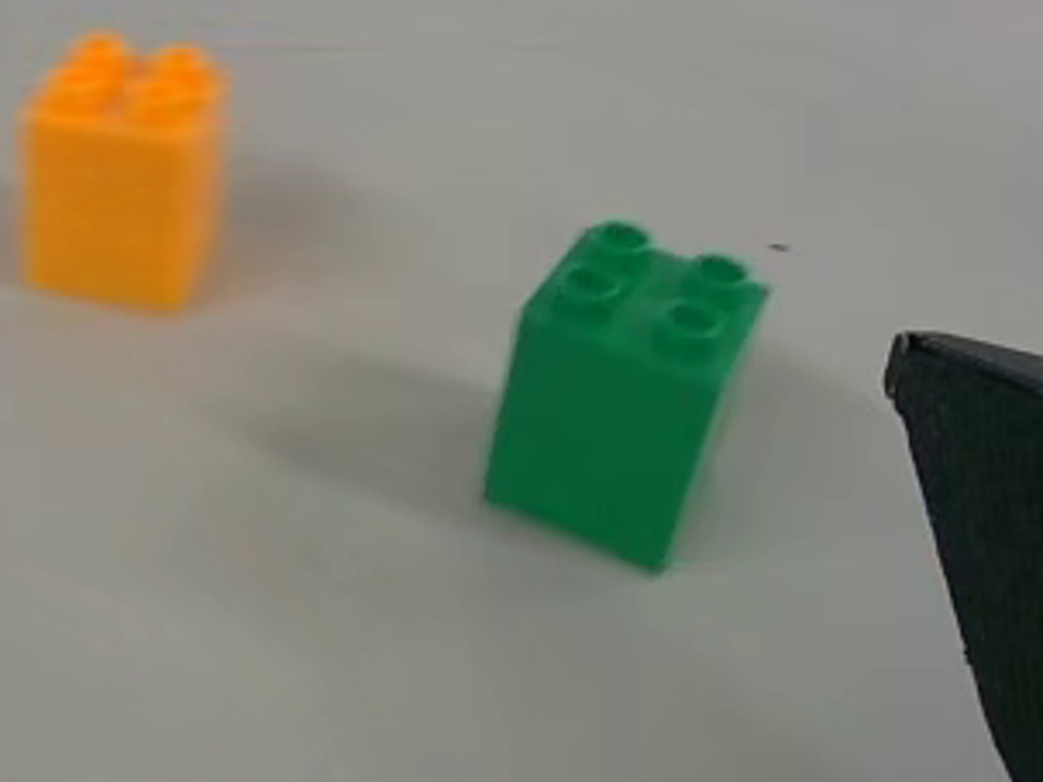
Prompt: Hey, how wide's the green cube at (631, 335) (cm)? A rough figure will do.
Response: 3

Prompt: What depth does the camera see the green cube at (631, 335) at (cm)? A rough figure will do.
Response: 20

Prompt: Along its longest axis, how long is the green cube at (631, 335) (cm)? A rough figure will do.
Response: 5

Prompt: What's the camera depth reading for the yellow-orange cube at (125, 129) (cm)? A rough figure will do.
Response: 24

